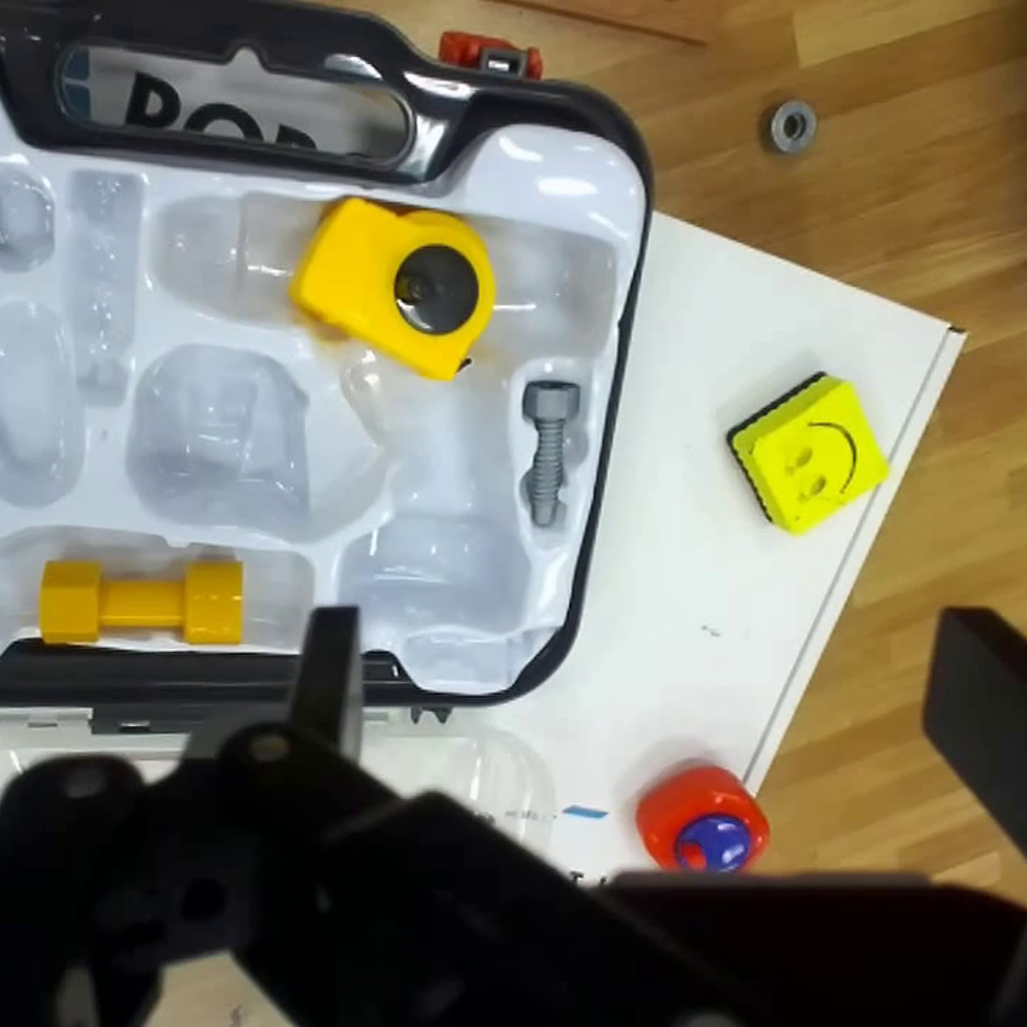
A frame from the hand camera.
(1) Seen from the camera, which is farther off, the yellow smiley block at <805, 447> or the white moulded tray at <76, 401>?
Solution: The yellow smiley block is the farther one.
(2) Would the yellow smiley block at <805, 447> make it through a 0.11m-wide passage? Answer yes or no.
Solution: yes
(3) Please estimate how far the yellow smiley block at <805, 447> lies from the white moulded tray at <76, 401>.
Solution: Roughly 28.5cm.
